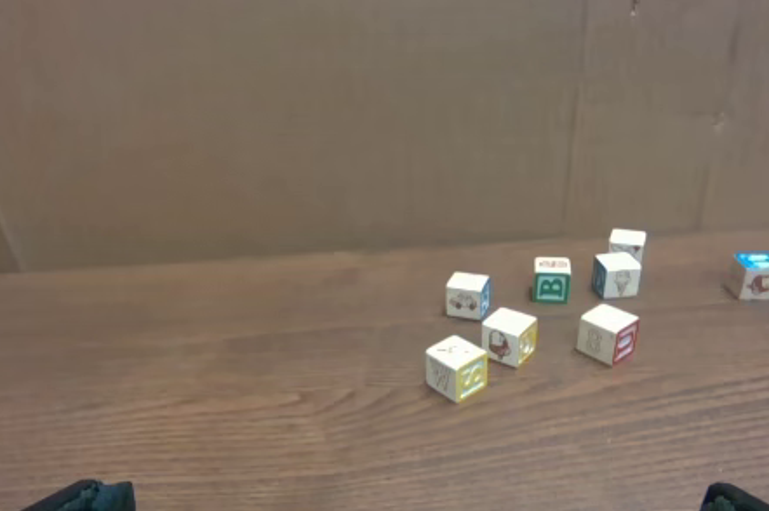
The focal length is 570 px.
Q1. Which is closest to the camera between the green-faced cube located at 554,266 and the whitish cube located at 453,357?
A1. the whitish cube

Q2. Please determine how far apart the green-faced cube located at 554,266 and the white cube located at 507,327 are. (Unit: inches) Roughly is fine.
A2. 4 inches

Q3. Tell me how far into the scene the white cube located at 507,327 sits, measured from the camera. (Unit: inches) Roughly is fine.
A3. 16 inches

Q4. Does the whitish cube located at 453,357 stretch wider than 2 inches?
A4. no

